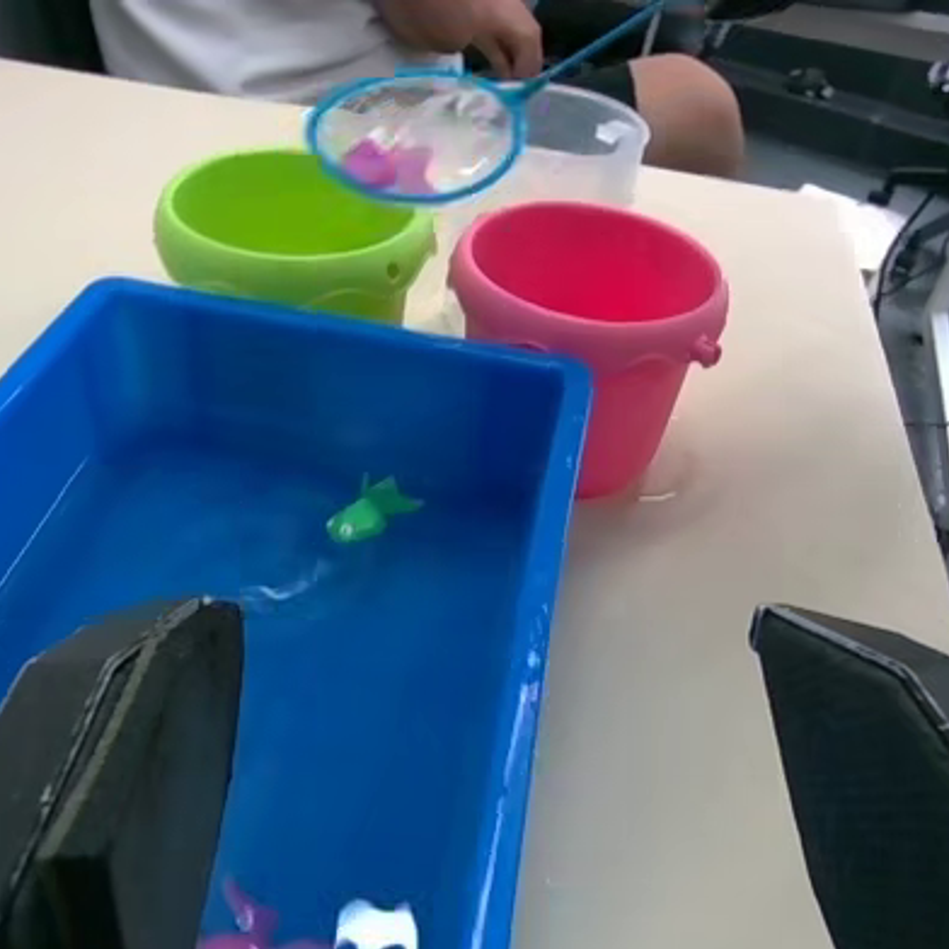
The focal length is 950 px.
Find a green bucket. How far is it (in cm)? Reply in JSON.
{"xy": [248, 223], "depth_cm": 42.2}
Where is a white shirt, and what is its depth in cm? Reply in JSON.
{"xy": [286, 49], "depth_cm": 106.5}
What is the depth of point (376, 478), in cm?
37.5
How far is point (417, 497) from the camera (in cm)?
37.5
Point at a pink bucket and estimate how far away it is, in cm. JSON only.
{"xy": [608, 289], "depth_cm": 42.5}
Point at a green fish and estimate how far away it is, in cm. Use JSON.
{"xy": [361, 521], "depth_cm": 36.3}
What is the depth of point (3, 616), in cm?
31.1
